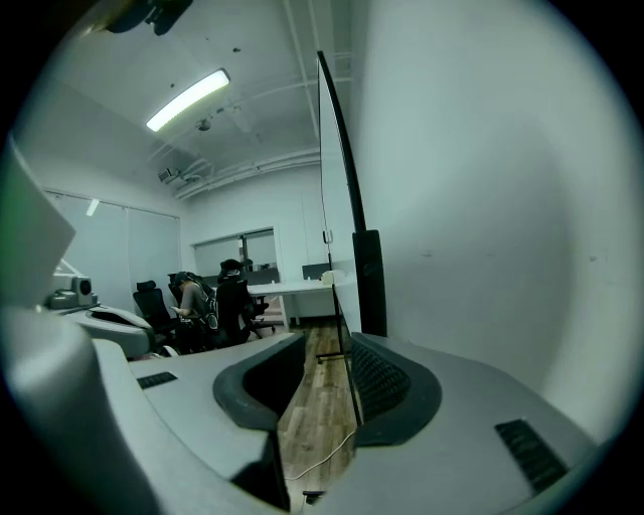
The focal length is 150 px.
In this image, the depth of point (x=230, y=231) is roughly 8.9 feet.
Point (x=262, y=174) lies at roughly 8.7 feet from the camera.
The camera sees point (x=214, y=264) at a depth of 9.4 feet.
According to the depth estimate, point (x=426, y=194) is 2.2 feet from the camera.
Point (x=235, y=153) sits 8.4 feet from the camera.
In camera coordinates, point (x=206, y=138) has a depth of 6.7 feet.
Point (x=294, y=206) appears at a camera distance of 8.5 feet.
